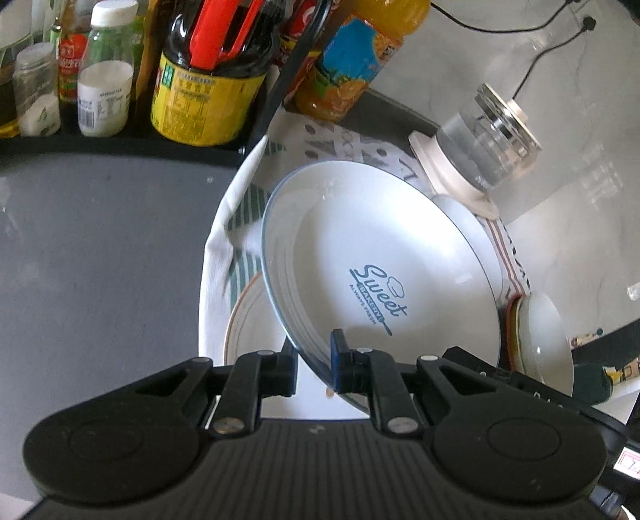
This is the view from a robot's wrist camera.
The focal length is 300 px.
Q: distance from the white plate seen at (380, 256) to the soy sauce jug seen at (212, 88) (millimeters)? Answer in JSON.
A: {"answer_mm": 185}
Q: Report the point-to-point distance between the orange drink bottle seen at (348, 68) and point (465, 308). In millimeters, please. Answer in JSON.
A: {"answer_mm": 305}
Q: the orange drink bottle seen at (348, 68) vs the white plate seen at (380, 256), which is further away
Answer in JSON.
A: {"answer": "orange drink bottle"}
Q: does the soy sauce jug seen at (212, 88) exceed 80 millimeters in distance from the camera
Answer in JSON.
A: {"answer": true}
